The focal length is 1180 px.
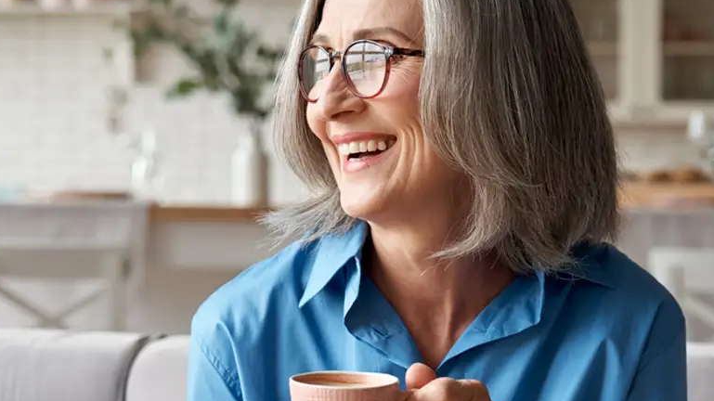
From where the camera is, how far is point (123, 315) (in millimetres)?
3268

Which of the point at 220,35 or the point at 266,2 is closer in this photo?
the point at 220,35

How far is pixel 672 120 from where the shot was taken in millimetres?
5209

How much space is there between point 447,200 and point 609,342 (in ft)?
0.61

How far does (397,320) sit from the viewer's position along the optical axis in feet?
3.43

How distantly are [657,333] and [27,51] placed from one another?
4.98 metres

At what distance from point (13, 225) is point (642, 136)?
121 inches

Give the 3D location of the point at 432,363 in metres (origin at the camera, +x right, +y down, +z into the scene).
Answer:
(0.07, 0.15, 1.07)

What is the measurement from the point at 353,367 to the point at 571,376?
7.5 inches

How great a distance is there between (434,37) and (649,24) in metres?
4.48

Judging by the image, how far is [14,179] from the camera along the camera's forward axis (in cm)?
560

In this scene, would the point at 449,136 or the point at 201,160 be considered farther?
the point at 201,160

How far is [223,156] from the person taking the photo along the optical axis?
5.50 metres

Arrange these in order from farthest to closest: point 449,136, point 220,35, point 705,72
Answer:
point 705,72 → point 220,35 → point 449,136

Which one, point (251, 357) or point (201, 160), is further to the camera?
point (201, 160)

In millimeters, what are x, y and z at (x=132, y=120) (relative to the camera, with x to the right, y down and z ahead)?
(-1041, -372, 5538)

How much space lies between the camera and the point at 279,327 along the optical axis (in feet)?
3.50

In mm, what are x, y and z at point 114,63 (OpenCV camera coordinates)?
(-1123, -634, 5550)

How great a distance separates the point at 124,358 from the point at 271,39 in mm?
4130

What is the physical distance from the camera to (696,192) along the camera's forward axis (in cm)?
375

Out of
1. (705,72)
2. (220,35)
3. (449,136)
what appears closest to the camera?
(449,136)

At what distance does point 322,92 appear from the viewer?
99cm

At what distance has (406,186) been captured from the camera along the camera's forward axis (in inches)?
38.7
